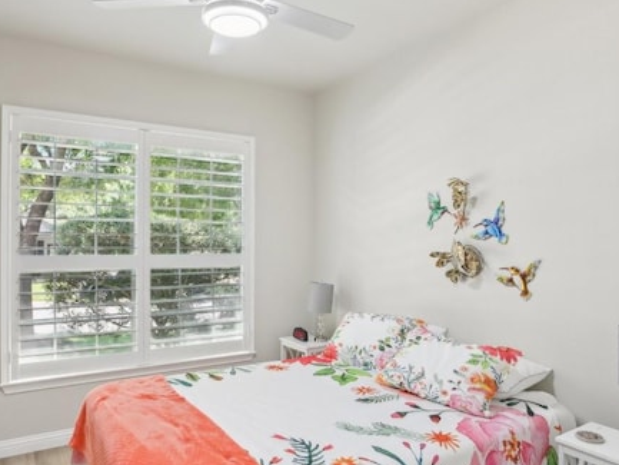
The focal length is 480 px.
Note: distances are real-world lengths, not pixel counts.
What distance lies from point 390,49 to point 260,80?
111 centimetres

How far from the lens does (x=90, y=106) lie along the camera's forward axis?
10.8ft

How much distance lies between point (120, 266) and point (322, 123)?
2060 mm

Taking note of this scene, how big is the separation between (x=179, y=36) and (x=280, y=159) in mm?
1349

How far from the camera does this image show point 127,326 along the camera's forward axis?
339 centimetres

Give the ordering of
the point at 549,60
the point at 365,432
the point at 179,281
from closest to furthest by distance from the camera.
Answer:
the point at 365,432
the point at 549,60
the point at 179,281

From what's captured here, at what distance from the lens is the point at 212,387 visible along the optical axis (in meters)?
2.50

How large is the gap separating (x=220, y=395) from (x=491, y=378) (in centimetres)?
131

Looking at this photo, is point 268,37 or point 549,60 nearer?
point 549,60

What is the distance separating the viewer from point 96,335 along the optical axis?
3.25 metres

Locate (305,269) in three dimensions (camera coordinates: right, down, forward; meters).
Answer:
(-0.04, 0.33, 4.25)

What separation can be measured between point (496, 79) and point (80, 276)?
2.89 m

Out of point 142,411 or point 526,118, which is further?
point 526,118

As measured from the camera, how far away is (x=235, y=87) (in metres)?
3.89

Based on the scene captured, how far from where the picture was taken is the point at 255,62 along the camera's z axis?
11.6 ft

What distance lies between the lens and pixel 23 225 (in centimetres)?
305

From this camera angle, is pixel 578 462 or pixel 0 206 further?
pixel 0 206

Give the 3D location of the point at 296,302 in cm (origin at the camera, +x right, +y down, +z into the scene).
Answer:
(-12, 62, 419)

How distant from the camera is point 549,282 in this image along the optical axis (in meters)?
2.51

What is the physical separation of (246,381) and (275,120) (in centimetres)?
231

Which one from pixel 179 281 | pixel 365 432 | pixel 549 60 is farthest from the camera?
pixel 179 281

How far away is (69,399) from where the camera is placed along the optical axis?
3.18 m

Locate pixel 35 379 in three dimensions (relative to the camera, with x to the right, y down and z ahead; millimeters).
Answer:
(-1811, 971, 3062)
